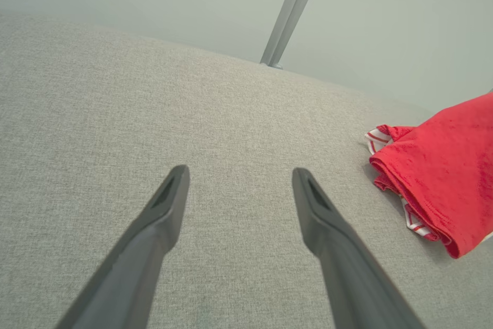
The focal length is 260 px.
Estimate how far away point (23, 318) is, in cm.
14.3
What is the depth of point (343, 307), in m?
0.064
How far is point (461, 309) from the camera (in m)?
0.248
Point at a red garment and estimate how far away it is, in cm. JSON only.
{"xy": [469, 166], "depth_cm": 28.5}
